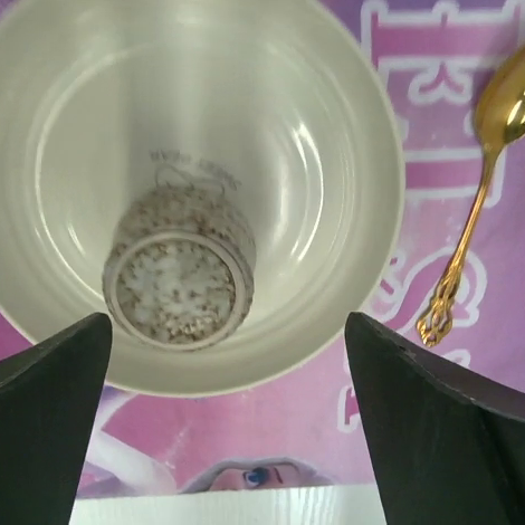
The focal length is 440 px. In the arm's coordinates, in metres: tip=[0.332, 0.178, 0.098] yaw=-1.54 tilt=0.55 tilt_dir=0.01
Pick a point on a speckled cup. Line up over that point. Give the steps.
Speckled cup: pixel (178, 282)
Where the gripper would land: (226, 278)
Error right in the picture ≈ -0.020 m
Error up in the picture ≈ -0.002 m
Picture right, in the arm's axes = (cos(yaw), sin(yaw)) = (cos(-1.54), sin(-1.54)) = (0.031, -1.000)
Picture up, in the arm's axes = (-sin(yaw), cos(yaw)) = (1.000, 0.031)
Move = error right * picture right + error up * picture up = -0.020 * (0.031, -1.000) + (-0.002) * (1.000, 0.031) = (-0.003, 0.020) m
Target = tip + move = (0.332, 0.178) + (-0.003, 0.020) = (0.329, 0.198) m
Distance to move = sqrt((-0.003)^2 + 0.020^2) = 0.02022 m
Lined up already (within 0.02 m)? 0.02022 >= 0.02, so no
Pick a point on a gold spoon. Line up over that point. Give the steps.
Gold spoon: pixel (489, 156)
Where the gripper would land: (226, 278)
Error right in the picture ≈ 0.128 m
Error up in the picture ≈ 0.049 m
Picture right, in the arm's axes = (cos(yaw), sin(yaw)) = (cos(-1.54), sin(-1.54)) = (0.031, -1.000)
Picture up, in the arm's axes = (-sin(yaw), cos(yaw)) = (1.000, 0.031)
Move = error right * picture right + error up * picture up = 0.128 * (0.031, -1.000) + 0.049 * (1.000, 0.031) = (0.053, -0.126) m
Target = tip + move = (0.332, 0.178) + (0.053, -0.126) = (0.385, 0.052) m
Distance to move = sqrt(0.053^2 + (-0.126)^2) = 0.137 m
Lined up already (within 0.02 m)? 0.137 >= 0.02, so no
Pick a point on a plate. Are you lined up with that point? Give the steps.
Plate: pixel (48, 124)
Where the gripper would land: (226, 278)
Error right in the picture ≈ -0.079 m
Error up in the picture ≈ 0.061 m
Picture right, in the arm's axes = (cos(yaw), sin(yaw)) = (cos(-1.54), sin(-1.54)) = (0.031, -1.000)
Picture up, in the arm's axes = (-sin(yaw), cos(yaw)) = (1.000, 0.031)
Move = error right * picture right + error up * picture up = -0.079 * (0.031, -1.000) + 0.061 * (1.000, 0.031) = (0.059, 0.081) m
Target = tip + move = (0.332, 0.178) + (0.059, 0.081) = (0.391, 0.259) m
Distance to move = sqrt(0.059^2 + 0.081^2) = 0.100 m
Lined up (within 0.02 m)? 0.100 >= 0.02, so no
